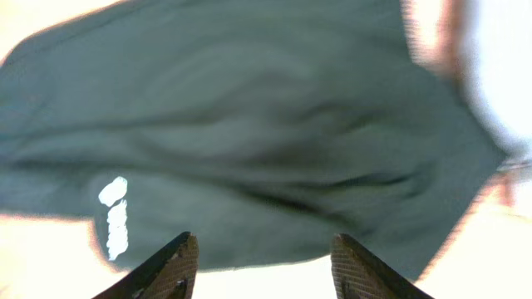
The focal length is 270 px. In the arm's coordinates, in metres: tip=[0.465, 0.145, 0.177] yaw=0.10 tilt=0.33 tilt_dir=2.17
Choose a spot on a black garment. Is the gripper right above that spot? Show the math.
Black garment: pixel (283, 138)
Spot straight below the gripper: (293, 157)
Offset right in the picture ≈ -0.010 m
Offset up in the picture ≈ 0.019 m
Picture right, in the arm's axes = (cos(yaw), sin(yaw)) = (cos(0.10), sin(0.10)) = (0.995, 0.100)
Picture up, in the arm's axes = (-sin(yaw), cos(yaw)) = (-0.100, 0.995)
Move = offset right · picture right + offset up · picture up = -0.010 · (0.995, 0.100) + 0.019 · (-0.100, 0.995) = (-0.012, 0.018) m
New position = tip + move = (0.465, 0.145) + (-0.012, 0.018) = (0.453, 0.163) m
Length of the move = √((-0.012)² + 0.018²) = 0.022 m
Lined up (within 0.02 m)? 0.022 ≥ 0.02, so no
